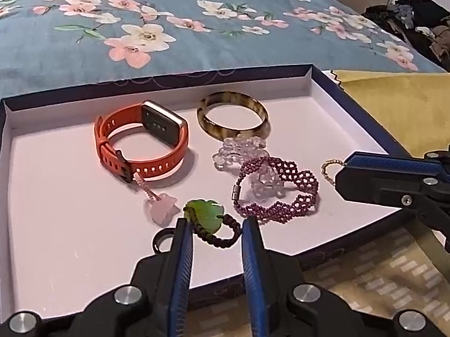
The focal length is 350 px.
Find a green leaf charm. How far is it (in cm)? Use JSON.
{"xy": [203, 212], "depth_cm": 13.0}
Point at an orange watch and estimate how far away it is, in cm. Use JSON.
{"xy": [165, 125], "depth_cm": 25.9}
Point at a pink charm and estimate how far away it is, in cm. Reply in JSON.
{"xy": [162, 207], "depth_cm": 21.4}
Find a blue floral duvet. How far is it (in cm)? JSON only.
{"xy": [42, 3], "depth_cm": 58.9}
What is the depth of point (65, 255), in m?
0.183
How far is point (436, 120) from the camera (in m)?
0.363
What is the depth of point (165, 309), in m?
0.077
